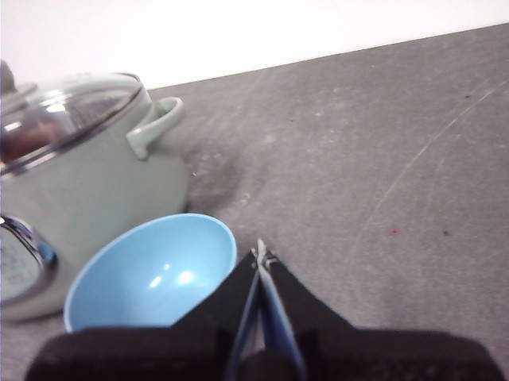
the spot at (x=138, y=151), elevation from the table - 10.6cm.
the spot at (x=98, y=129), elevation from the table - 13.7cm.
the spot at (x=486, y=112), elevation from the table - 0.0cm.
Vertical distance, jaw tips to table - 12.5cm.
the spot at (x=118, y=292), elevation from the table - 3.1cm.
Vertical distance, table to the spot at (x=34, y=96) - 16.1cm.
